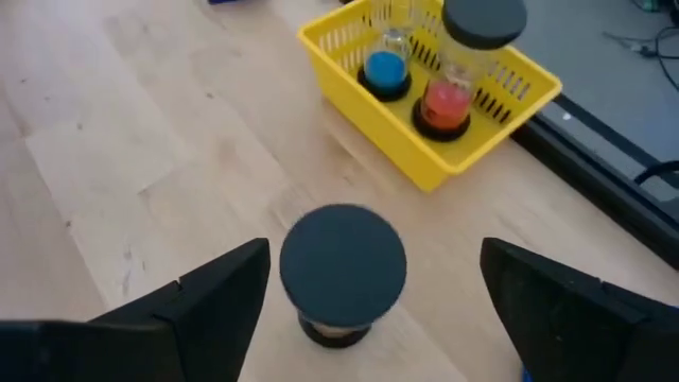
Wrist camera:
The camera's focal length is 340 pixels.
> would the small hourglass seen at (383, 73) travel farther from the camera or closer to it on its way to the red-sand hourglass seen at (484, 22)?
closer
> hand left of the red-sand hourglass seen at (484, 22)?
yes
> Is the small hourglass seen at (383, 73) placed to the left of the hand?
no
